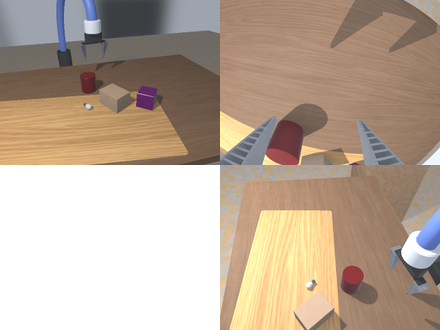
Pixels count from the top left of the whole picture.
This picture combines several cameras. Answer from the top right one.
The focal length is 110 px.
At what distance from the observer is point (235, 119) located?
0.211 m

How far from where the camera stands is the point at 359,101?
19.0cm

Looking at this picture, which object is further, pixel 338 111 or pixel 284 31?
pixel 338 111

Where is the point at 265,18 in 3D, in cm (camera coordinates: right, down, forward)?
(-9.4, -9.5, 13.1)

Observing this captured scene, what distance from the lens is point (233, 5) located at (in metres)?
0.114

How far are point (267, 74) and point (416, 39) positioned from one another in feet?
0.842

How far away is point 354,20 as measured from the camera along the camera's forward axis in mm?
138

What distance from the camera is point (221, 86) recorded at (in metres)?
0.174

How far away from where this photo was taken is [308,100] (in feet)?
0.613

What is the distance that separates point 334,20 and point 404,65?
13.3 cm

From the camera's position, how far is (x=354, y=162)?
27.9 centimetres

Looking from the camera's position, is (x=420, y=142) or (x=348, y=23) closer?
(x=348, y=23)

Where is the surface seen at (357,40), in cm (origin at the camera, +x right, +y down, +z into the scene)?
(3.9, -5.8, 15.0)

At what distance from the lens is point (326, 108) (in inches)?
7.64

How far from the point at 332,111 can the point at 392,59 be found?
135 millimetres

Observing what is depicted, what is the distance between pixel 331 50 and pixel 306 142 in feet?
0.670

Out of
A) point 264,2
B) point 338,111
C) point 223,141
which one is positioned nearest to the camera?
point 264,2
